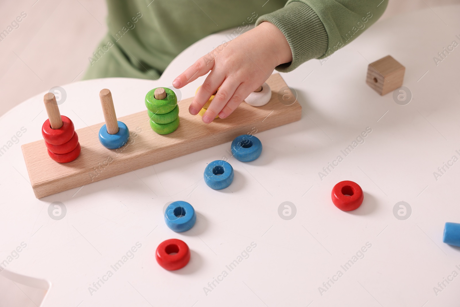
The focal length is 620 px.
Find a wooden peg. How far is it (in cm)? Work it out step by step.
Pixel: (108, 111)
Edge pixels: (104, 88), (114, 134)
Size in pixels = √((114 − 104)² + (134 − 88)²) = 47 px
True size ≈ 4.3 cm
Distance = focal length × true size ÷ size in pixels = 620 × 4.3 ÷ 47 = 56.7 cm
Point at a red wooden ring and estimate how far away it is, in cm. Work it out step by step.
Pixel: (174, 258)
Edge pixels: (155, 256), (189, 253)
Size in pixels = √((189 − 155)² + (256 − 253)²) = 34 px
True size ≈ 2.9 cm
Distance = focal length × true size ÷ size in pixels = 620 × 2.9 ÷ 34 = 52.9 cm
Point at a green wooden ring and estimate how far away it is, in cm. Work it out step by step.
Pixel: (162, 103)
Edge pixels: (145, 103), (176, 100)
Size in pixels = √((176 − 145)² + (103 − 100)²) = 31 px
True size ≈ 2.9 cm
Distance = focal length × true size ÷ size in pixels = 620 × 2.9 ÷ 31 = 58.0 cm
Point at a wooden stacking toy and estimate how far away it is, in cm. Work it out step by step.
Pixel: (143, 140)
Edge pixels: (26, 165), (299, 106)
Size in pixels = √((299 − 26)² + (165 − 106)²) = 279 px
True size ≈ 26.7 cm
Distance = focal length × true size ÷ size in pixels = 620 × 26.7 ÷ 279 = 59.3 cm
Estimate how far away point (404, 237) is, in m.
0.528
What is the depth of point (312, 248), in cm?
52.5
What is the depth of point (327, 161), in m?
0.586
